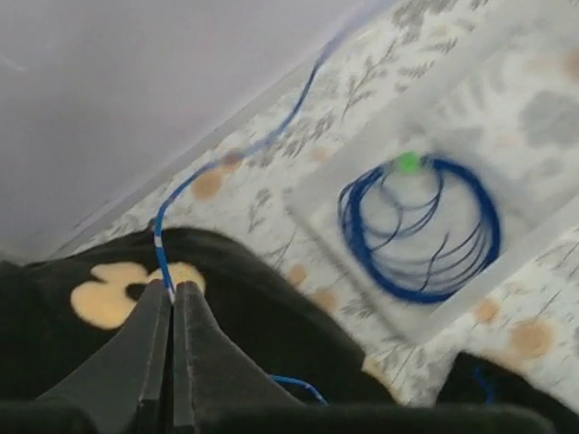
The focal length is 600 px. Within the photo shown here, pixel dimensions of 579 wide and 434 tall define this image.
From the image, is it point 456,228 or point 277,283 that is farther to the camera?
point 456,228

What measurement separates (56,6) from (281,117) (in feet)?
0.918

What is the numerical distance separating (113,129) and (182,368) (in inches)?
23.27

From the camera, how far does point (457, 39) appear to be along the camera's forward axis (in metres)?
0.636

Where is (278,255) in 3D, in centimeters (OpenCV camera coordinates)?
(-1.4, 4.0, 62.5)

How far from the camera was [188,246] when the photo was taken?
49.6 cm

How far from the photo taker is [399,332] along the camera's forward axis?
1.812 feet

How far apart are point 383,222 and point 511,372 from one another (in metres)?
0.169

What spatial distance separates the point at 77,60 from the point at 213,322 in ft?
1.657

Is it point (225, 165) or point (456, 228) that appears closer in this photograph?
point (456, 228)

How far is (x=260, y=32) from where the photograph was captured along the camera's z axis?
638 mm

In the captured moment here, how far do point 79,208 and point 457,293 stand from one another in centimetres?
43.8

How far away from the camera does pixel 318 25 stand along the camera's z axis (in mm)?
675

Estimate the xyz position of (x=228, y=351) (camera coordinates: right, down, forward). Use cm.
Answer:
(-1.0, 2.2, 9.6)

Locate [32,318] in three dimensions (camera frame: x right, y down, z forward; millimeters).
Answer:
(-151, 60, 331)

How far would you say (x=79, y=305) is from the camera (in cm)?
36.0

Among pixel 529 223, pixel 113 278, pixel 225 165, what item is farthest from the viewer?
pixel 225 165

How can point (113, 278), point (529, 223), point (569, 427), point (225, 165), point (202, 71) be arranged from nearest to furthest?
1. point (113, 278)
2. point (569, 427)
3. point (529, 223)
4. point (202, 71)
5. point (225, 165)

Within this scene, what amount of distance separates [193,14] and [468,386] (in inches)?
16.22

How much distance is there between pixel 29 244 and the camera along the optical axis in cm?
70.9

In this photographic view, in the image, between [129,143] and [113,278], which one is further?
[129,143]

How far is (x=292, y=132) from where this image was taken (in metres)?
0.673

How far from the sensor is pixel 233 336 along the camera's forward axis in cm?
40.1
